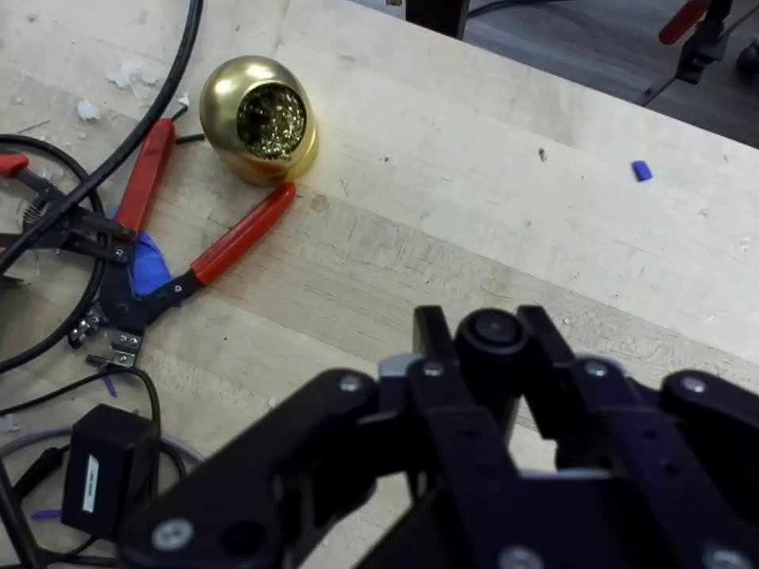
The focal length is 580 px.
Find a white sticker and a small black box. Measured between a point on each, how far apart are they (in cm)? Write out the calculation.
White sticker: at (92, 484), depth: about 32.8 cm
Small black box: at (113, 451), depth: about 32.2 cm
Offset in the image plane: about 2.6 cm
Depth offset = 32.8 - 32.2 = 0.6 cm
Straight-line distance = sqrt(offset in the image plane^2 + depth offset^2) = sqrt(2.6^2 + 0.6^2) = 2.7 cm
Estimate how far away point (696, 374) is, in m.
0.122
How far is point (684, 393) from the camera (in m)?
0.117
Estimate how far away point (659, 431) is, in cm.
9.8
